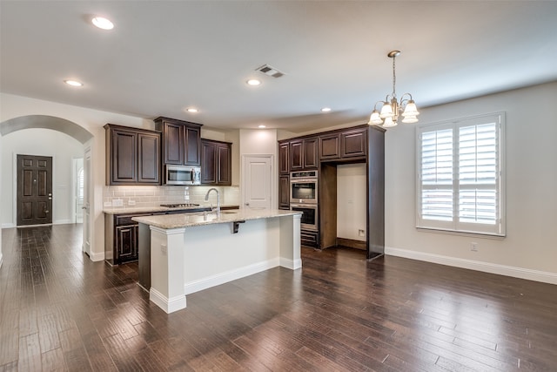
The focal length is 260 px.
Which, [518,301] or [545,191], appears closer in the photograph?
[518,301]

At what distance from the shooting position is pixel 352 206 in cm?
567

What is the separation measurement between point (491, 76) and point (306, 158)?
323cm

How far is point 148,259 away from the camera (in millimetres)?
3250

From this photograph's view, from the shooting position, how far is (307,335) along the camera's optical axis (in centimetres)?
230

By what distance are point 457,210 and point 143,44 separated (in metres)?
4.92

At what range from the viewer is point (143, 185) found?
5102 mm

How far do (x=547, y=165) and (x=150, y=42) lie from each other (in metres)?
5.16

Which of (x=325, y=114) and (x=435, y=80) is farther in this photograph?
(x=325, y=114)

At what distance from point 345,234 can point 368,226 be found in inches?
46.4

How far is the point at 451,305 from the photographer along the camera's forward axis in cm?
292

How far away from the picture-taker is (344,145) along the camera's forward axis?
507cm

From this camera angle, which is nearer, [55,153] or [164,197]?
[164,197]

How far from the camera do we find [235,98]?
13.7ft

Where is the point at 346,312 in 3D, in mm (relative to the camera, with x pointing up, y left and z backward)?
(-1323, -716, -2744)

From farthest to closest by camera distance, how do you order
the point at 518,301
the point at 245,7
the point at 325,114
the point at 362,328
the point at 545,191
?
the point at 325,114 > the point at 545,191 > the point at 518,301 > the point at 362,328 > the point at 245,7

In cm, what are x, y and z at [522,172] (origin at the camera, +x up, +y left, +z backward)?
(19, -351, -376)

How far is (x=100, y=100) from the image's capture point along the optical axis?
4184mm

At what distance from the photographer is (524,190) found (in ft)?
12.3

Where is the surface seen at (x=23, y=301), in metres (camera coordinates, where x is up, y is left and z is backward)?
(-1.31, 2.89, -2.97)

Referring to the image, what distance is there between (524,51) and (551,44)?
7.6 inches

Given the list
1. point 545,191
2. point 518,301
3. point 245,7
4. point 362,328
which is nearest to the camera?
point 245,7

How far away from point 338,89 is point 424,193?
2452 millimetres
